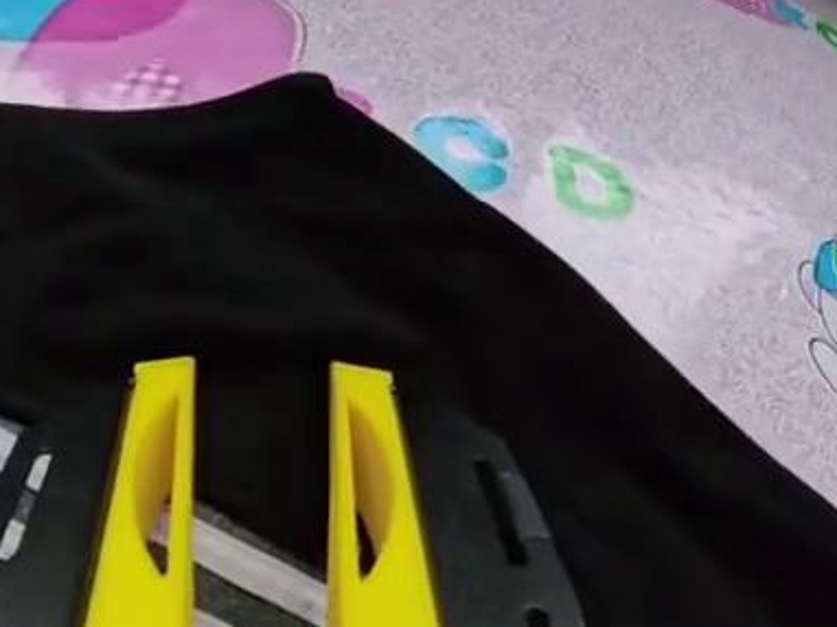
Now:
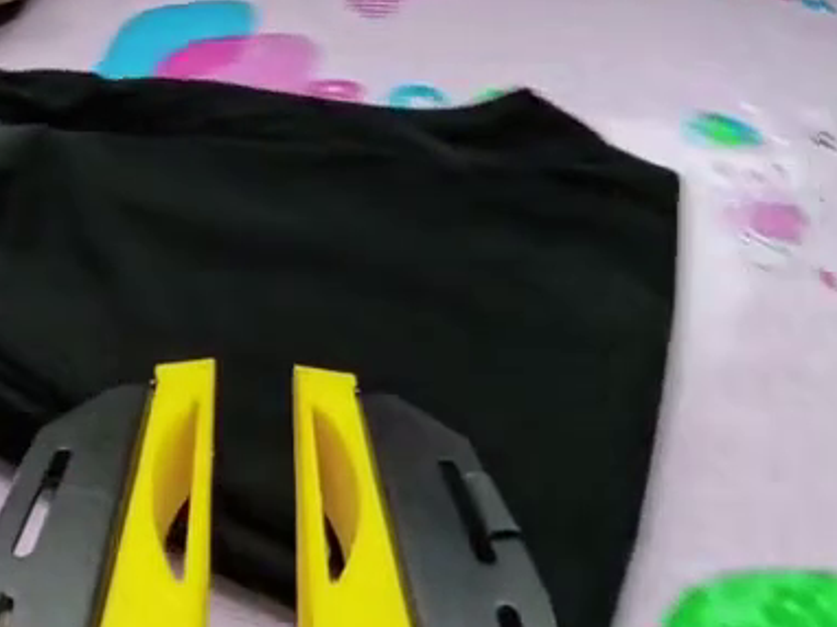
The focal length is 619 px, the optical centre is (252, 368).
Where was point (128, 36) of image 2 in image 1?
out of view
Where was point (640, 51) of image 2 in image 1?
[751, 119]
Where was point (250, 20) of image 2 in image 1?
out of view
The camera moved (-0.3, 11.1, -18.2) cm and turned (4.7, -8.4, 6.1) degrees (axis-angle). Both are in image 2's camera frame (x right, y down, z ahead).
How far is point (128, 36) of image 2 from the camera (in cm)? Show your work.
Match in image 1: out of view, so can't triangulate
Depth: about 57.3 cm
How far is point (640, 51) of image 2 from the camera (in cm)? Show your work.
Match in image 1: (751, 119)
Lens distortion: too large to triangulate
Depth: about 44.8 cm
